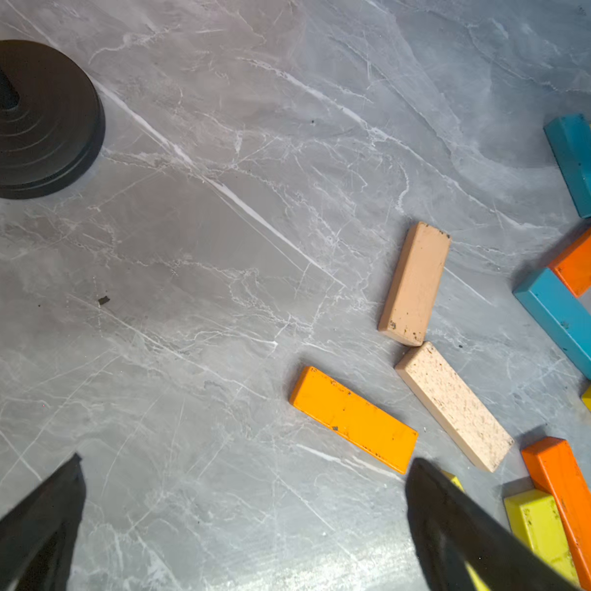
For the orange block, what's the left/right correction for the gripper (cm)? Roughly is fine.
Right 7 cm
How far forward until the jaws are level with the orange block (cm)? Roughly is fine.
10 cm
